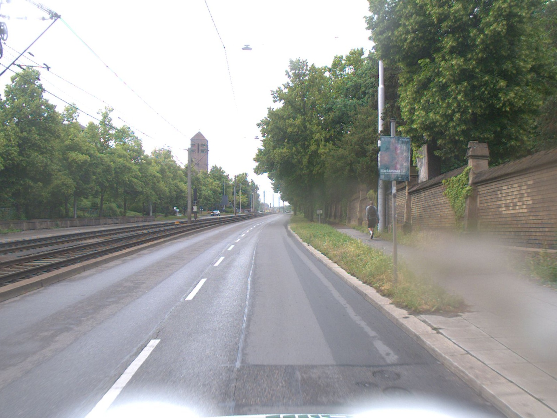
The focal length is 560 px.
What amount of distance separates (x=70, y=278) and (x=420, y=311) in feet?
27.5

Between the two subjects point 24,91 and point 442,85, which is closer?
point 442,85

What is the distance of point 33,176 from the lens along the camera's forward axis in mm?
45806

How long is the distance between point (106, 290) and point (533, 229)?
8.91 metres

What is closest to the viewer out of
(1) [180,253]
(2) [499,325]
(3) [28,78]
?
(2) [499,325]

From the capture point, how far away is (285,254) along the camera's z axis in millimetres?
20909

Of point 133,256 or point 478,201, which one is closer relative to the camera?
point 478,201

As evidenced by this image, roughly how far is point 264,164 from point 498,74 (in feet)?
137

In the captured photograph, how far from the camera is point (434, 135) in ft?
63.2

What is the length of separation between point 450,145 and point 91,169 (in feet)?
148

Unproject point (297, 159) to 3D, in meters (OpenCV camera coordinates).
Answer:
(1.81, -4.65, 55.05)

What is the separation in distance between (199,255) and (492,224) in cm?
1025

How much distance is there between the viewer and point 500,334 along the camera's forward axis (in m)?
6.55

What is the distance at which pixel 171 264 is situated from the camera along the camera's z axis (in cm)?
1660

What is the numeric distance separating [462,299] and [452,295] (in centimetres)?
117

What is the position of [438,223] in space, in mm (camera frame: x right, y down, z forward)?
(5590, 487, 19572)

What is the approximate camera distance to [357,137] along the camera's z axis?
48682 millimetres

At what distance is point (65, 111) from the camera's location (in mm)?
57494

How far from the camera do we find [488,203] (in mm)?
14505

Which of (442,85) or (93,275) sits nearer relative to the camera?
(93,275)

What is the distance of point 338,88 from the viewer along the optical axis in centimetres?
5947

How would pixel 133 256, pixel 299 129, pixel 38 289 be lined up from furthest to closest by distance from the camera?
pixel 299 129, pixel 133 256, pixel 38 289

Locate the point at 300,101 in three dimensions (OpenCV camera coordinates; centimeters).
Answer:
(220, -1029, 5668)
